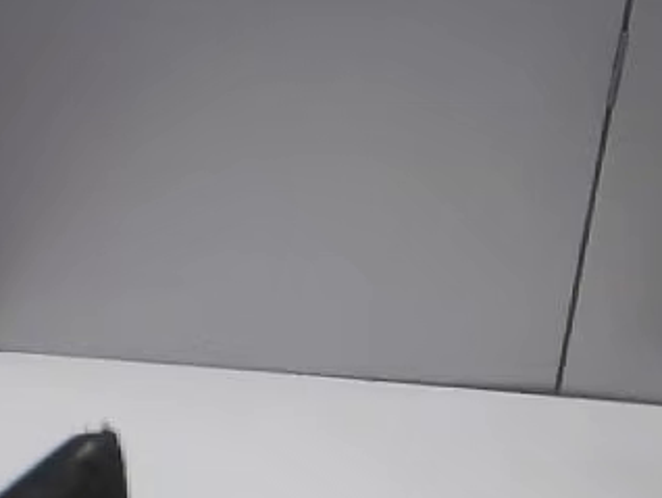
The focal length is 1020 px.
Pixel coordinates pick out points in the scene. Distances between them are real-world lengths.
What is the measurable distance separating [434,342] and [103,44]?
261 mm

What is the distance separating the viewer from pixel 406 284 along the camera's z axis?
2.008 ft

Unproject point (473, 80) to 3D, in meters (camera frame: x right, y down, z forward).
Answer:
(0.077, -0.091, 0.544)

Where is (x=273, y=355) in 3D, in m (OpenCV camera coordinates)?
(-0.036, 0.067, 0.648)

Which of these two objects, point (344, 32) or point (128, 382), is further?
point (128, 382)

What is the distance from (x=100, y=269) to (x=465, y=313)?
222 mm

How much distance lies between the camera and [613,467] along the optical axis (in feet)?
1.950

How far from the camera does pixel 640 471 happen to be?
1.936 feet

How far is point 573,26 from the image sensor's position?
0.524m

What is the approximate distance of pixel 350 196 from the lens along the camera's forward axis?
58.6 centimetres

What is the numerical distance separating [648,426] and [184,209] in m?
0.313

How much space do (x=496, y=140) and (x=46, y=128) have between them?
0.251 m

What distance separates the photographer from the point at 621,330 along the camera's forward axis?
0.614 metres

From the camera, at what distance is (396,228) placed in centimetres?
59.3

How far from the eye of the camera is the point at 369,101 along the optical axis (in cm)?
55.6

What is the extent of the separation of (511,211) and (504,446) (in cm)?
14.5

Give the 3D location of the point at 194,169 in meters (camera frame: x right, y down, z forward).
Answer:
(-0.077, -0.045, 0.587)

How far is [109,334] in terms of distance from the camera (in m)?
0.651

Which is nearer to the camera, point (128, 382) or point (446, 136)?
point (446, 136)

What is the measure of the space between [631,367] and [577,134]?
0.163 meters
